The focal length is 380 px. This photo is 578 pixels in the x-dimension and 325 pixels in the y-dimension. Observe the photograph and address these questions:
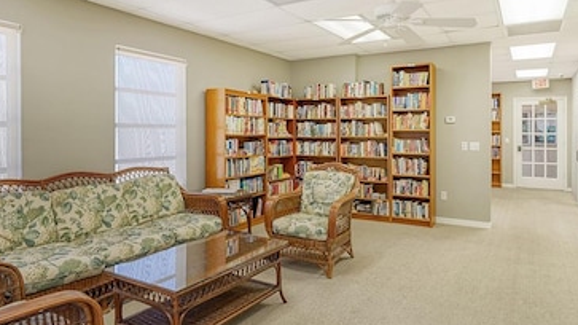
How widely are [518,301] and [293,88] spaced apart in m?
4.62

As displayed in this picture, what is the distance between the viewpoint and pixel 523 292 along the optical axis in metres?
3.10

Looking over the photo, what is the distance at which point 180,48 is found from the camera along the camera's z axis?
4565mm

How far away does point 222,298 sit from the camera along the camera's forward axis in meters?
2.76

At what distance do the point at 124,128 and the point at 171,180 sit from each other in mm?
766

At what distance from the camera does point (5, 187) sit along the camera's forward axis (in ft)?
10.0

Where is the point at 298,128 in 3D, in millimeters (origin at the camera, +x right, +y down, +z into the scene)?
(177, -600, 6333)

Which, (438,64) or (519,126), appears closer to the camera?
(438,64)

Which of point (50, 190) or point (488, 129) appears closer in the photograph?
point (50, 190)

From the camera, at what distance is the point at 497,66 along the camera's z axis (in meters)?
6.68

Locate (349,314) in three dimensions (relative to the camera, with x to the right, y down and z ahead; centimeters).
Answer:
(44, 107, 280)

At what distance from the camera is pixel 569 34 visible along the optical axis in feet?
14.5

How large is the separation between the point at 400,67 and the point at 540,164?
5.32m

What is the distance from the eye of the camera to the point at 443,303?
116 inches

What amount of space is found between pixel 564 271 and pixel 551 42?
3093mm

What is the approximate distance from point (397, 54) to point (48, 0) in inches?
177

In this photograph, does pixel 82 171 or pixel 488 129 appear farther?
pixel 488 129

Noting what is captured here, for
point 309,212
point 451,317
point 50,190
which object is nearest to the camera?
point 451,317

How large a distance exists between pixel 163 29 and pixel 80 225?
91.6 inches

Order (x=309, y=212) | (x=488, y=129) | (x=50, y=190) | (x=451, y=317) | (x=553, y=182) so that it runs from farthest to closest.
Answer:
(x=553, y=182) > (x=488, y=129) > (x=309, y=212) > (x=50, y=190) > (x=451, y=317)

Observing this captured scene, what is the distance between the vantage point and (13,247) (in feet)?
9.39

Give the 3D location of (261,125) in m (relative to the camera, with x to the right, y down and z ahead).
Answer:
(-0.38, -0.58, 5.59)

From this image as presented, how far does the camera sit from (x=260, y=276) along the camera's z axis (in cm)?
355
